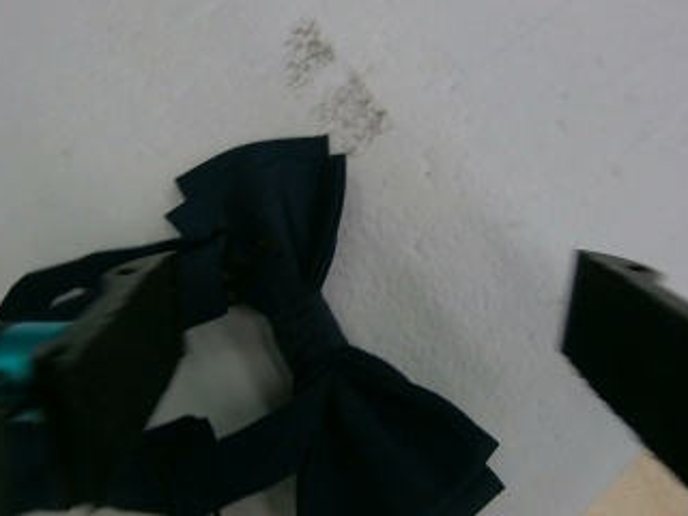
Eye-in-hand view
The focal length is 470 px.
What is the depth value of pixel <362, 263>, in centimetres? 14.3 centimetres.
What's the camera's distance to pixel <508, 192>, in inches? 6.1 inches.
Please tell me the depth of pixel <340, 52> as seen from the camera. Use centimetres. 16.3 centimetres.
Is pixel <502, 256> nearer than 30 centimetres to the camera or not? Yep.
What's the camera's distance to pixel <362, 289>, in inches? 5.6 inches.
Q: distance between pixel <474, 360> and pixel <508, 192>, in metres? 0.056 metres.
